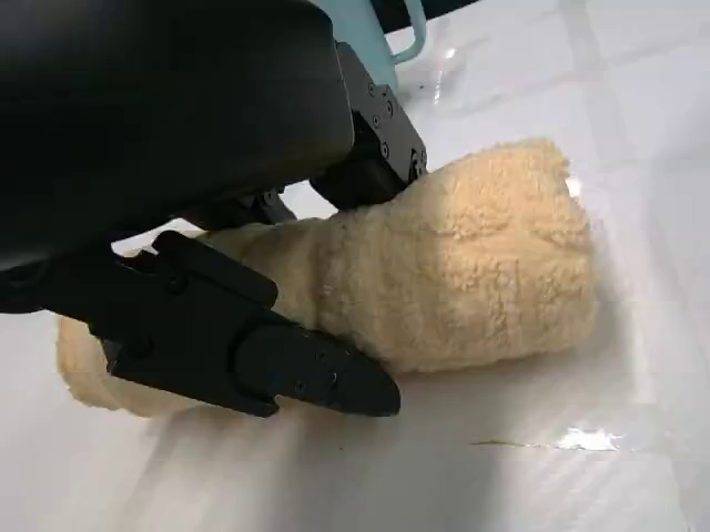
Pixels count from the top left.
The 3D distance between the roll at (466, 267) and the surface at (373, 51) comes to 7.7 in.
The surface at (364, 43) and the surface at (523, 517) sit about 9.5 in from each other.
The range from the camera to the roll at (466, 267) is 4.2 in.
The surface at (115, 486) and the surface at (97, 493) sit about 0.4 in from each other.
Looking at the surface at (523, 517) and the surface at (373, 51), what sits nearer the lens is the surface at (523, 517).
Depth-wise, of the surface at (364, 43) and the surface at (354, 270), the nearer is the surface at (354, 270).
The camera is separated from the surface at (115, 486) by 6.7 in.
